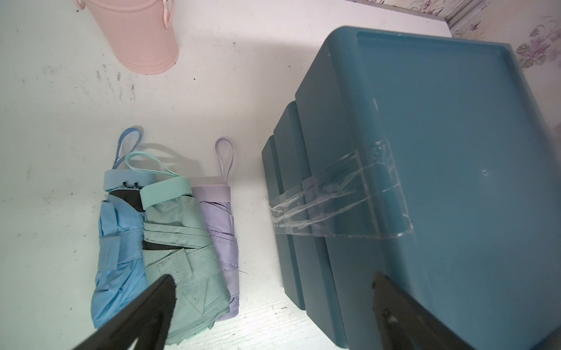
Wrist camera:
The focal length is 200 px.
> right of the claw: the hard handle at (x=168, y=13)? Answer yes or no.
No.
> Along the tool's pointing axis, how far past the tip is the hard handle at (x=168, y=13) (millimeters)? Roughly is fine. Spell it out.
Two hundred fifty-five millimetres.
